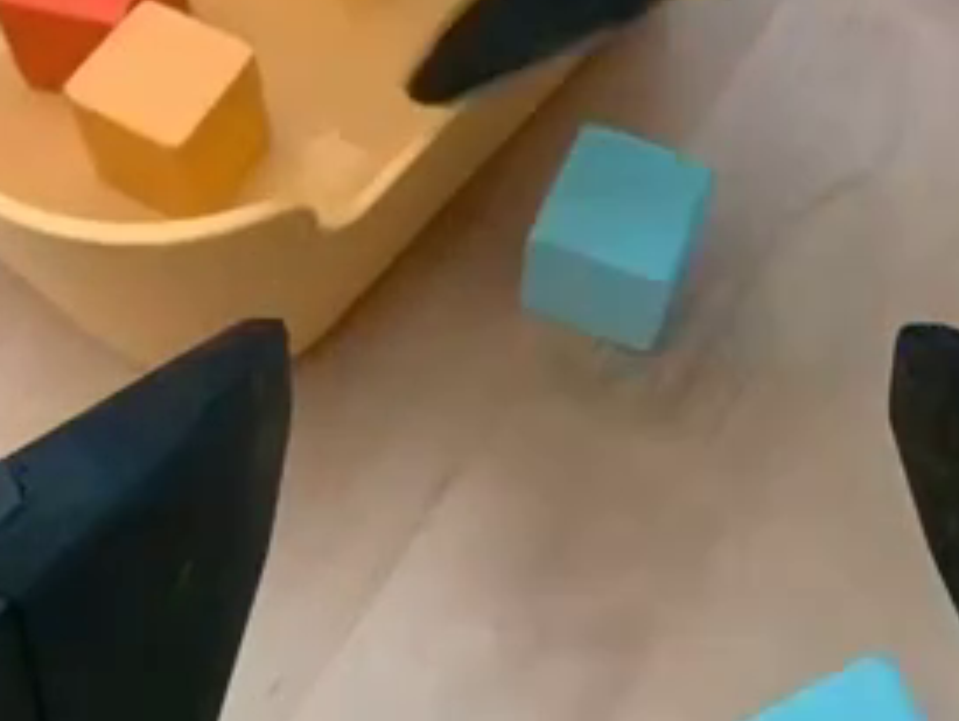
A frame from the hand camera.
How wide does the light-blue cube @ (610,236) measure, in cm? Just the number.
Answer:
3.0
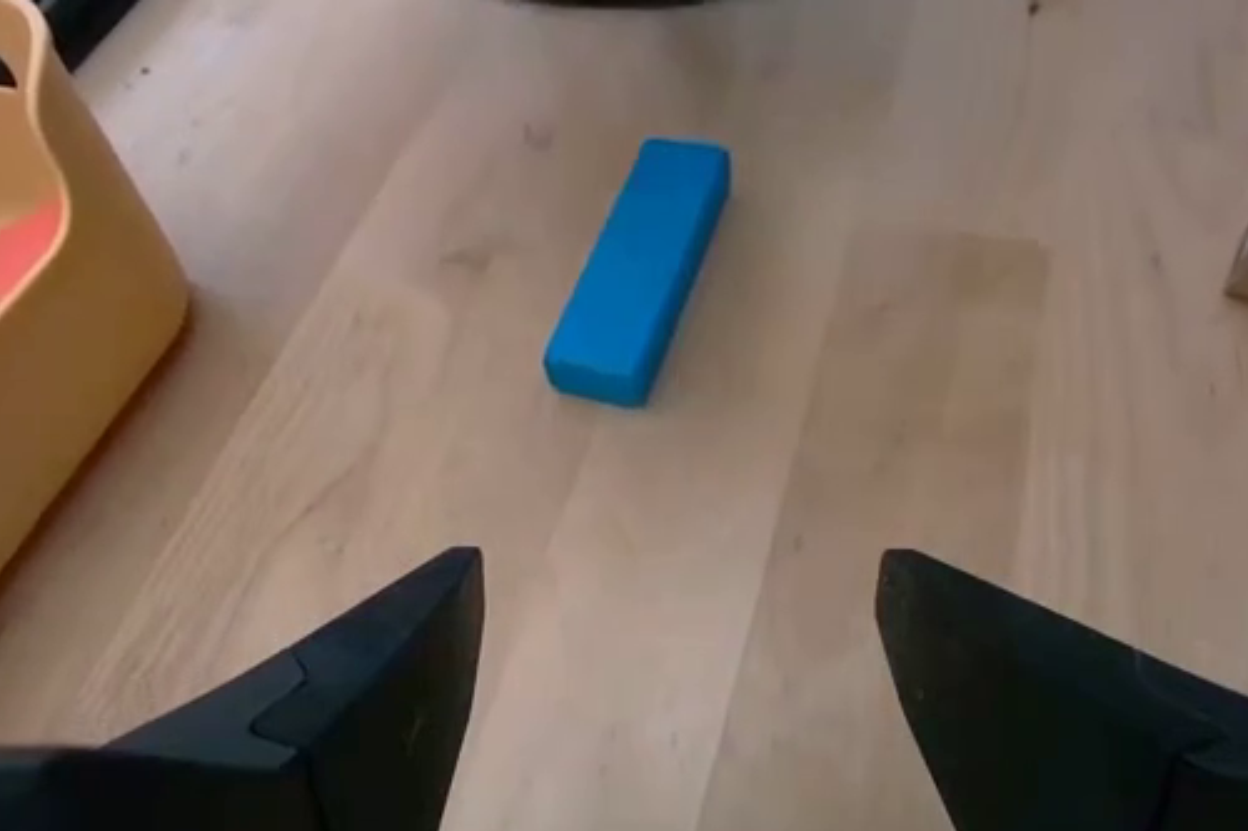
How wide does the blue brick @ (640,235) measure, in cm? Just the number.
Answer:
2.6
